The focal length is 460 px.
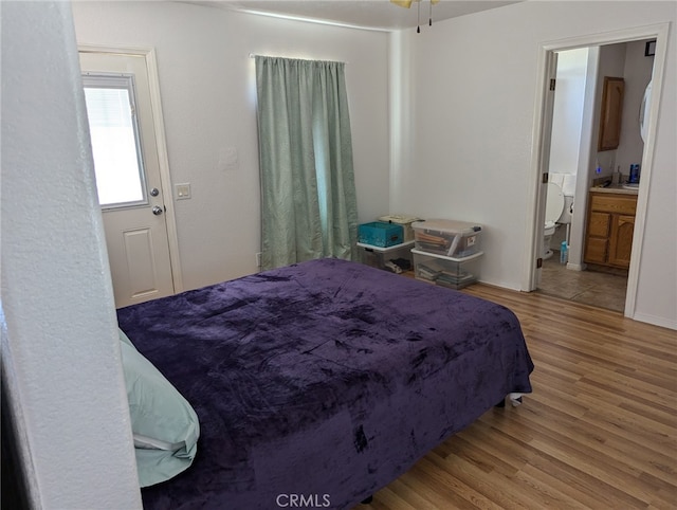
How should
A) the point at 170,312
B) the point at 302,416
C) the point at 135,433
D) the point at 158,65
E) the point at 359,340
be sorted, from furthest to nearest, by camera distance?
1. the point at 158,65
2. the point at 170,312
3. the point at 359,340
4. the point at 302,416
5. the point at 135,433

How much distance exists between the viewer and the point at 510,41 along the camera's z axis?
4012 millimetres

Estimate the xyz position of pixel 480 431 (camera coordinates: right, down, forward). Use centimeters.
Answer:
(73, 90, 237)

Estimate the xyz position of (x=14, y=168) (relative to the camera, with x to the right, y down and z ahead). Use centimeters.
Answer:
(-51, -14, 73)

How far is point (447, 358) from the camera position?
204cm

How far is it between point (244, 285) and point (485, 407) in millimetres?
1575

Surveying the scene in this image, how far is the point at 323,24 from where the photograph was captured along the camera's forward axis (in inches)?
173

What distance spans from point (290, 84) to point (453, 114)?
5.33 ft

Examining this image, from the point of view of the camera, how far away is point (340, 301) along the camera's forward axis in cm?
261

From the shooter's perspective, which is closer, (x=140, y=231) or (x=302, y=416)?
(x=302, y=416)

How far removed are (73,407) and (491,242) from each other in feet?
13.7

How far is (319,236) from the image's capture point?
4.59m

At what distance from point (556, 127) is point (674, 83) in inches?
95.2

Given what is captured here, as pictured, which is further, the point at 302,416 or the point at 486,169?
the point at 486,169

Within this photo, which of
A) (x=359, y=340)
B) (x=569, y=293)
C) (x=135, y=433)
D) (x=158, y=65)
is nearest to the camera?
(x=135, y=433)

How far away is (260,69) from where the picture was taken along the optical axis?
3.99m

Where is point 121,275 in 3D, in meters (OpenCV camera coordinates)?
(-1.69, 0.16, 3.61)

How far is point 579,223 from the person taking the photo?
16.0 ft

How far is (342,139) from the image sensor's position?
467 cm

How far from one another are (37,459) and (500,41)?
4406mm

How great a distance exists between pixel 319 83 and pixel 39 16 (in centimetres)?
391

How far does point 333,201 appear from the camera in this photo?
4727 mm

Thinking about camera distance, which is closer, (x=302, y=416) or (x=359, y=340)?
(x=302, y=416)
